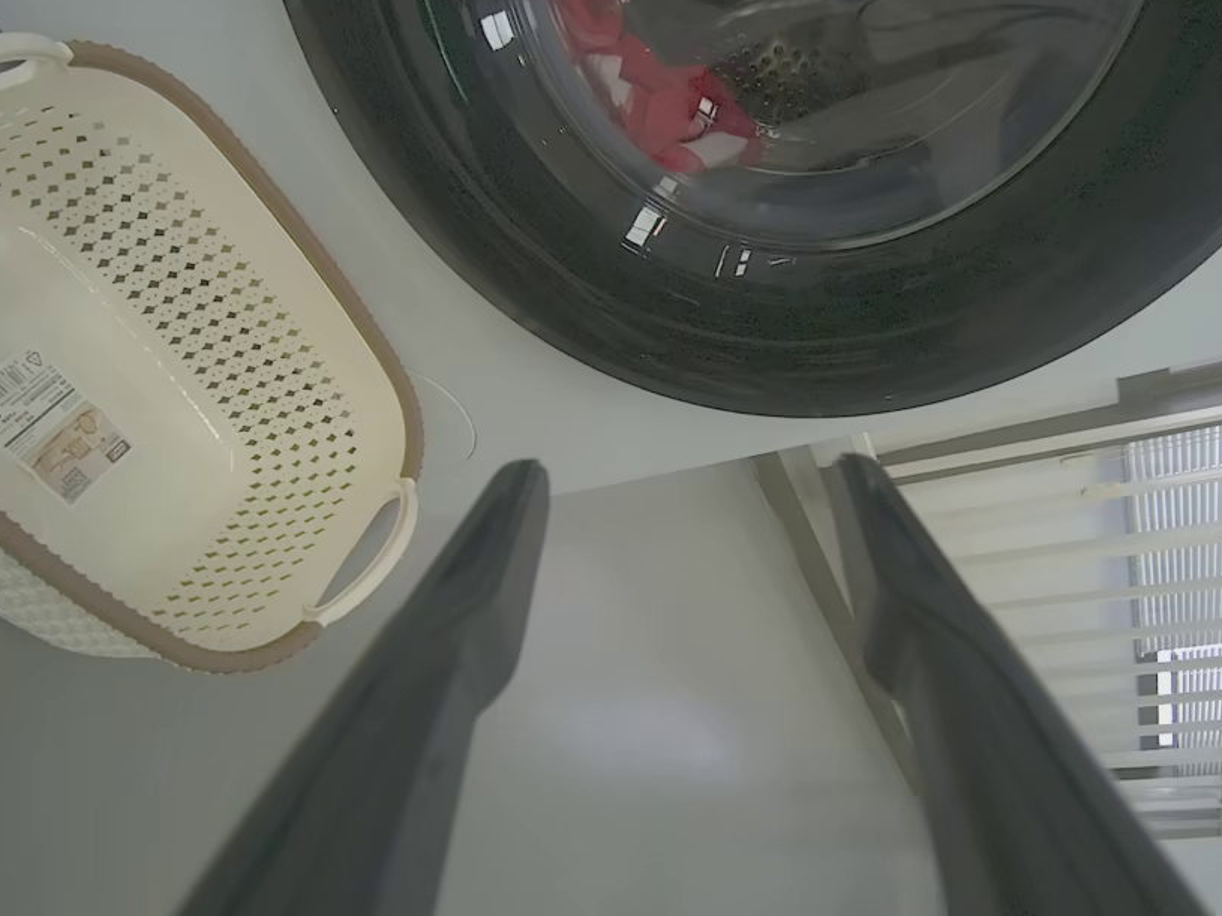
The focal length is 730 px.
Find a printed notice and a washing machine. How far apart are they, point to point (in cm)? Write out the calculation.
Printed notice: at (24, 404), depth ≈ 41.0 cm
Washing machine: at (790, 141), depth ≈ 45.6 cm
Gap in the image plane ≈ 48.3 cm
Depth gap = 45.6 - 41.0 = 4.6 cm
Distance = √(gap in the image plane² + depth gap²) = √(48.3² + 4.6²) = 48.5 cm
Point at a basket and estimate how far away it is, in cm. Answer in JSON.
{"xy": [59, 348], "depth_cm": 43.6}
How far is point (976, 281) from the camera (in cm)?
39.8
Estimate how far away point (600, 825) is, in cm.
84.1
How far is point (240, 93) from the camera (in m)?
0.420
